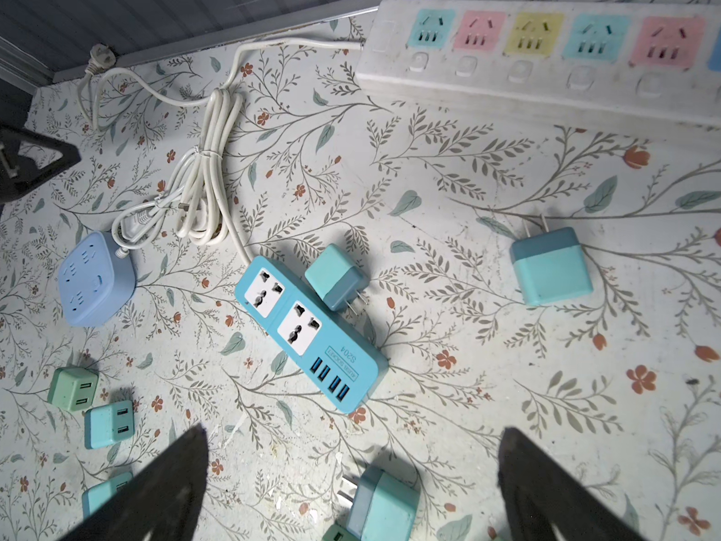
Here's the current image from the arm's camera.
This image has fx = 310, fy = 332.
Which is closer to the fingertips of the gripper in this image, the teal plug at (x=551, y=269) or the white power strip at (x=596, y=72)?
teal plug
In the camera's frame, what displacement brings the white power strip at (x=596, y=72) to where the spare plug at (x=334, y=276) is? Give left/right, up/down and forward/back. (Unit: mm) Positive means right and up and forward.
-192, -138, 50
